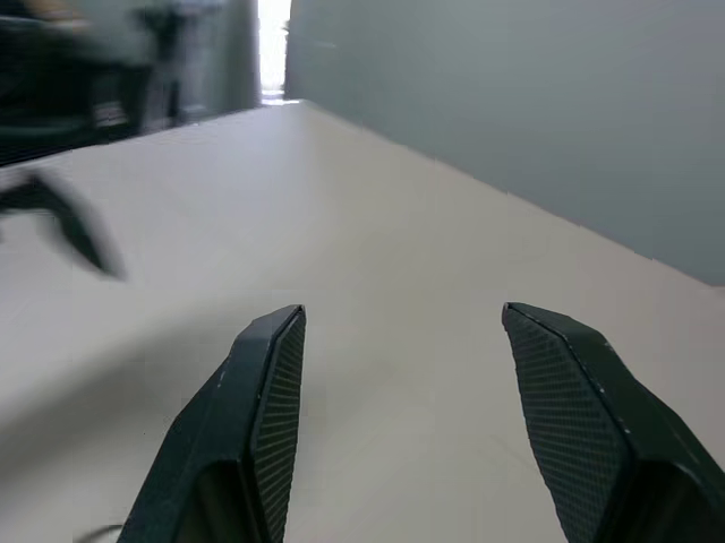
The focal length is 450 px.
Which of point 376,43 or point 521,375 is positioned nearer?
point 521,375

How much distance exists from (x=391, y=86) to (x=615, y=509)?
95.5 centimetres

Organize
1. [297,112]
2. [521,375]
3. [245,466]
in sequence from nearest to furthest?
[245,466]
[521,375]
[297,112]

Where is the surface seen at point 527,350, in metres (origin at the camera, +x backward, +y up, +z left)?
(-0.092, -0.016, -0.035)

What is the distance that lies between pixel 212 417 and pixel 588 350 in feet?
0.200

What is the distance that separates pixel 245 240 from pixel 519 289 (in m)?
0.313

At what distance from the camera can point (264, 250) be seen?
0.498 meters

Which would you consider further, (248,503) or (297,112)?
(297,112)

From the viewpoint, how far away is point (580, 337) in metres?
0.077

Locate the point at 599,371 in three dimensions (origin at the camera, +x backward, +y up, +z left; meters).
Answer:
(-0.069, -0.016, -0.038)

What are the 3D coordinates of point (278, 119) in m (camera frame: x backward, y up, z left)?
(-0.833, 0.285, 0.147)

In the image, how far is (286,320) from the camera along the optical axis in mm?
88

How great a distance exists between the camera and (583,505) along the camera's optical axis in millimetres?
68

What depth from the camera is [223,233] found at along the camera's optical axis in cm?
51.3

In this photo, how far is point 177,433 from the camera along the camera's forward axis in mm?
65

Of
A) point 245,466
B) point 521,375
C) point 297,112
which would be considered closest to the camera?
point 245,466

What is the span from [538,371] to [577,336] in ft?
0.039

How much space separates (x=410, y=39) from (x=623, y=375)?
36.58 inches

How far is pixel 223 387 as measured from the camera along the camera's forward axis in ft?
0.228

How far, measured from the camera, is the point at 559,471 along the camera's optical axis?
7.7cm

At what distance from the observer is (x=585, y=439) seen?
0.223 ft
